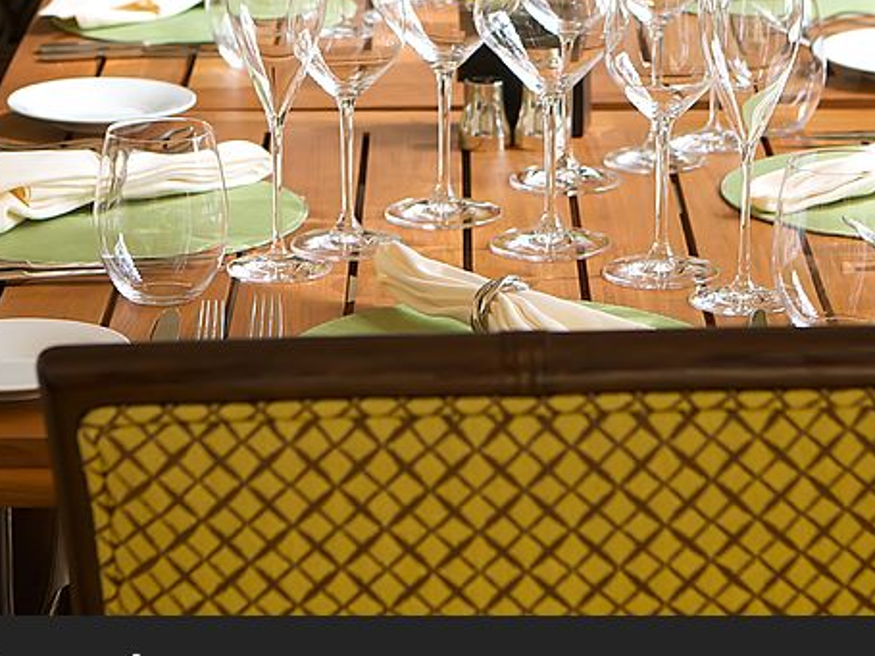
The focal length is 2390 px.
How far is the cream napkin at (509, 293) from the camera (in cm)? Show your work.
Endpoints: (374, 247), (645, 329)
Real span ≈ 18.8 cm
Apparent span = √((645 − 374)² + (329 − 247)²) = 283 px
Distance = focal length × real span / apparent span = 2390 × 18.8 / 283 = 158.8 cm
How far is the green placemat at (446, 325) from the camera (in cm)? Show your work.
Endpoints: (313, 327), (686, 325)
Real span ≈ 24.1 cm
Apparent span = √((686 − 313)² + (327 − 325)²) = 373 px
Distance = focal length × real span / apparent span = 2390 × 24.1 / 373 = 154.4 cm
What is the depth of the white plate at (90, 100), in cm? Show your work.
Endpoints: (5, 103), (196, 103)
Real span ≈ 17.1 cm
Apparent span = 196 − 5 = 191 px
Distance = focal length × real span / apparent span = 2390 × 17.1 / 191 = 214.0 cm
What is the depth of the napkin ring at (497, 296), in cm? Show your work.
Endpoints: (518, 277), (471, 329)
Real span ≈ 4.4 cm
Apparent span = √((518 − 471)² + (329 − 277)²) = 70 px
Distance = focal length × real span / apparent span = 2390 × 4.4 / 70 = 150.2 cm
